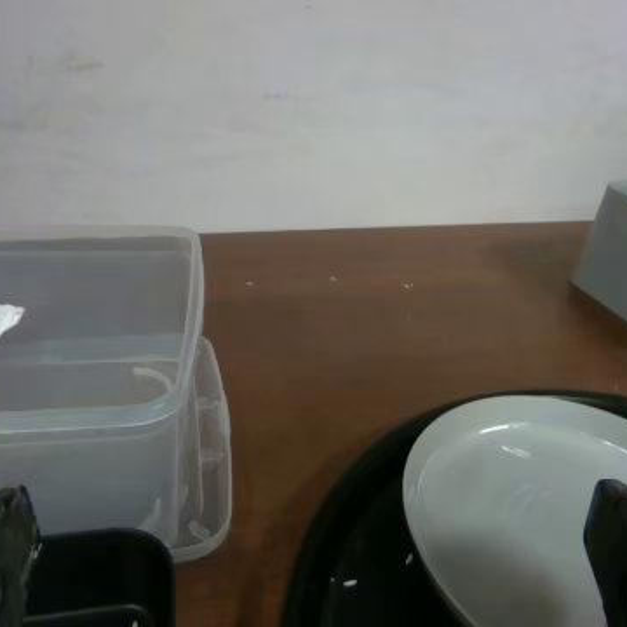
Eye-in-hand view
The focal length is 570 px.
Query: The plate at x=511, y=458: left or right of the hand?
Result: right
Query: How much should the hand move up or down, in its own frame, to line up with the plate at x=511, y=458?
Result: down by 0.157 m
